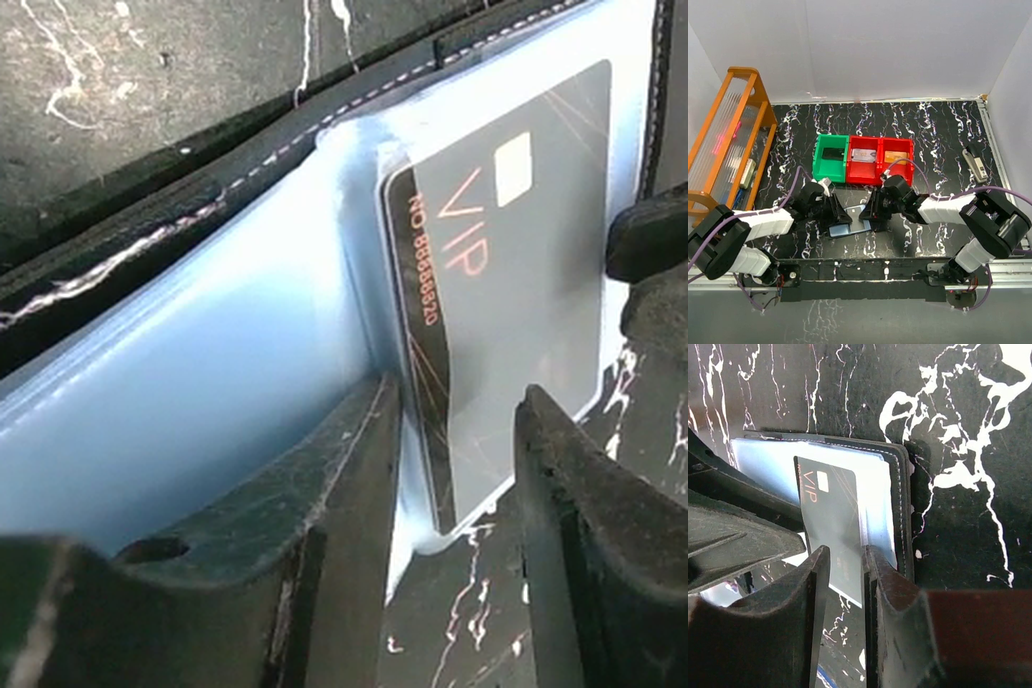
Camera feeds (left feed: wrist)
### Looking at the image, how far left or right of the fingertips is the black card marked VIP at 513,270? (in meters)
Right by 0.011 m

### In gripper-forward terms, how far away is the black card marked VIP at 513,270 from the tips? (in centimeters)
2.0 cm

